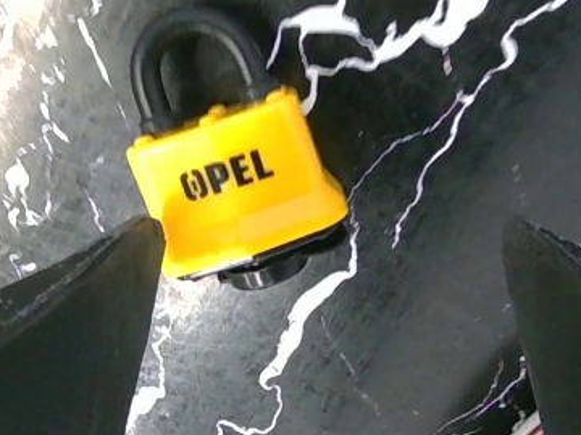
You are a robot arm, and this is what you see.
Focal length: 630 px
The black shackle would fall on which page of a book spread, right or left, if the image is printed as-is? left
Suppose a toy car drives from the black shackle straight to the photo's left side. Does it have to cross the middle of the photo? no
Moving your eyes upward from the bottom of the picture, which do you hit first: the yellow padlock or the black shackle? the yellow padlock
